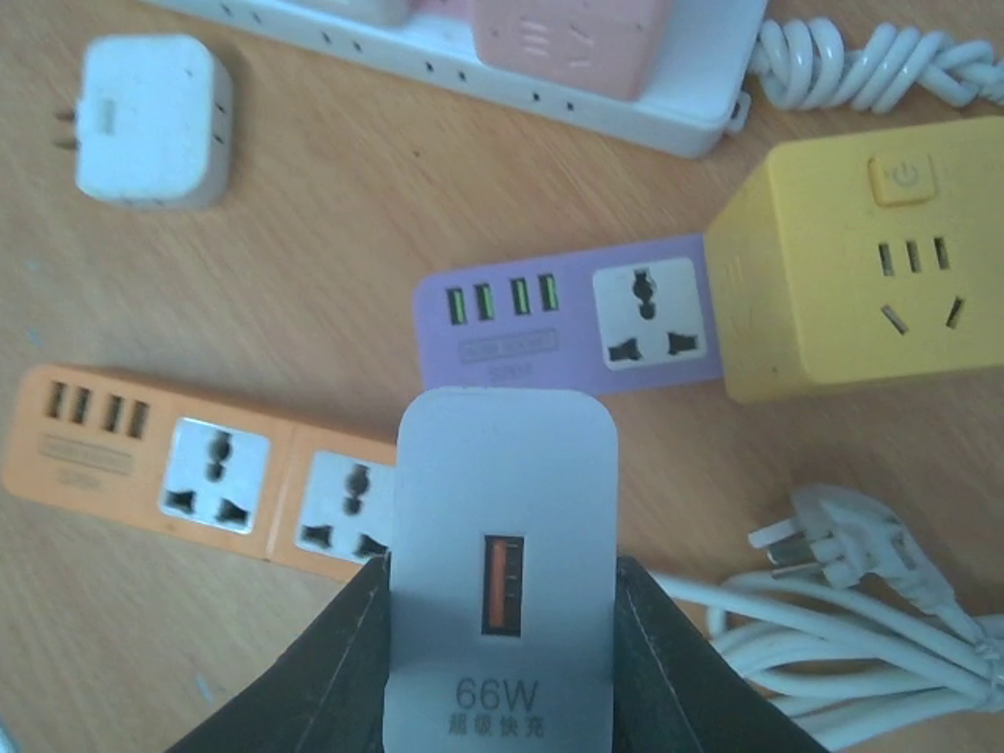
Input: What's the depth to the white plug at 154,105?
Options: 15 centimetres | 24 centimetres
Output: 24 centimetres
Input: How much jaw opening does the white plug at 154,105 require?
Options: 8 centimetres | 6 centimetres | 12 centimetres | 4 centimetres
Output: 6 centimetres
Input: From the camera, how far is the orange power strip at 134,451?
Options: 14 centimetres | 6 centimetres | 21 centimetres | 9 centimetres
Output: 21 centimetres
